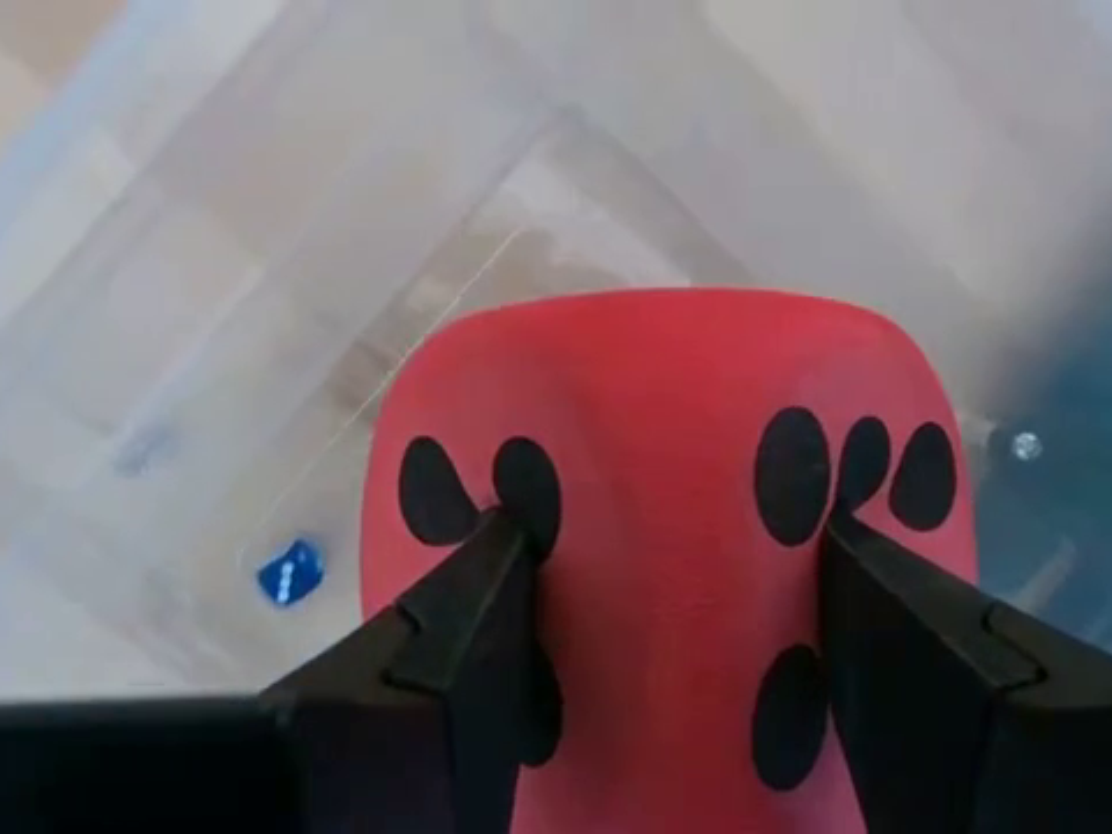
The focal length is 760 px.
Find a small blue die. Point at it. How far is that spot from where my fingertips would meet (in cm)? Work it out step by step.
Where the fingertips would meet: at (679, 542), depth ≈ 10.9 cm
Small blue die: at (293, 575), depth ≈ 23.2 cm
Ahead = object depth - fingertip depth = 23.2 - 10.9 = 12.3 cm
Right of the fingertips ≈ -10.7 cm
Down from the fingertips ≈ 3.1 cm
Total distance = √(ahead² + right² + down²) = √(12.3² + (-10.7)² + 3.1²) = 16.6 cm
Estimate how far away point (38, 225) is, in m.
0.205
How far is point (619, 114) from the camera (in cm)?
22.3
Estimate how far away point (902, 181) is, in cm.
23.9
